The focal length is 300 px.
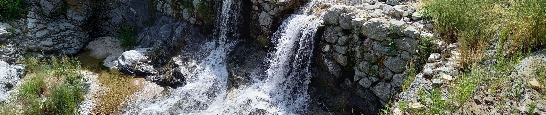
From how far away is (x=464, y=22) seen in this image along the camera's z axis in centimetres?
396

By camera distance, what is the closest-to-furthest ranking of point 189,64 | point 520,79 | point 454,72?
point 520,79
point 454,72
point 189,64

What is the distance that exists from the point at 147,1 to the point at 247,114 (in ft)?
17.6

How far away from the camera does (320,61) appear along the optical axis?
5414mm

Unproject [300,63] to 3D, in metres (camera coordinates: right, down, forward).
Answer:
(0.50, 0.10, 5.55)

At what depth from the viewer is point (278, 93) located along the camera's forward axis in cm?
573

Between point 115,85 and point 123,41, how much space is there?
200 cm

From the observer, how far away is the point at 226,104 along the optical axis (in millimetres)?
5855

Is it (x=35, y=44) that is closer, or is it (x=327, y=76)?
(x=327, y=76)

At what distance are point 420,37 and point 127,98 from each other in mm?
5586

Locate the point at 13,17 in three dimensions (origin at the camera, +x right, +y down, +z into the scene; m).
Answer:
(-6.24, -0.95, 7.32)

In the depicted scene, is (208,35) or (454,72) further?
(208,35)

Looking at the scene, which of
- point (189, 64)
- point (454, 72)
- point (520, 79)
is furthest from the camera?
point (189, 64)

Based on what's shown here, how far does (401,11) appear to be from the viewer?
4723 millimetres

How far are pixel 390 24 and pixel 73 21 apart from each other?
27.0 ft

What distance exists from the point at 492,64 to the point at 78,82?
23.3 ft

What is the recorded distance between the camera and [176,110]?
19.5ft

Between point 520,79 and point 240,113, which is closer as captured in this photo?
point 520,79

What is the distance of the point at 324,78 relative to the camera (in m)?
5.37

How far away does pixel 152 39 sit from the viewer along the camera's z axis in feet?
26.9

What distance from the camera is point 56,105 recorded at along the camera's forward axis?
17.9 feet

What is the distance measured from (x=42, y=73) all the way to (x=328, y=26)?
5887 millimetres

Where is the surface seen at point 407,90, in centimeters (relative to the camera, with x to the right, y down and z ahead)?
(157, 39, 356)
